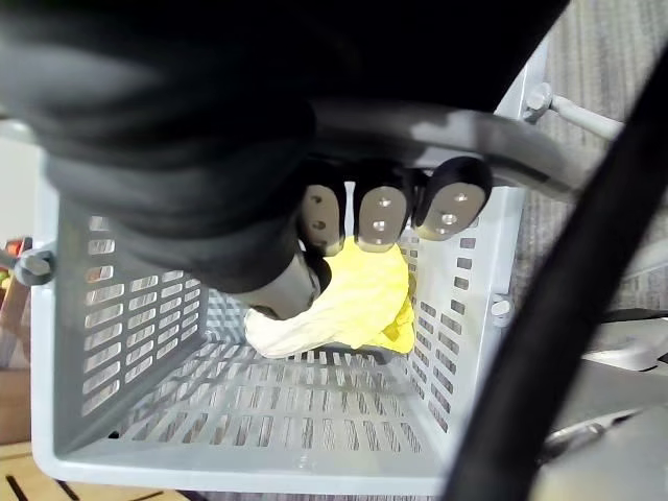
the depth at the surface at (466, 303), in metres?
0.224 metres or so.
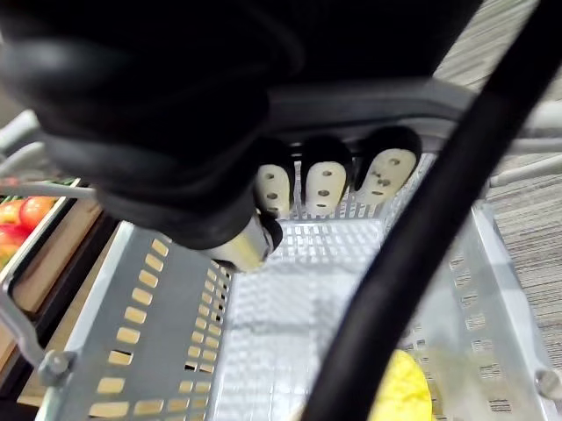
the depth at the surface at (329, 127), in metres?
0.074 metres or so.
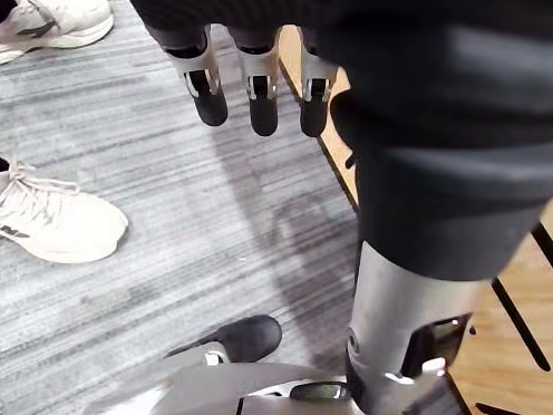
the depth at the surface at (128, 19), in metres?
0.750 metres or so.
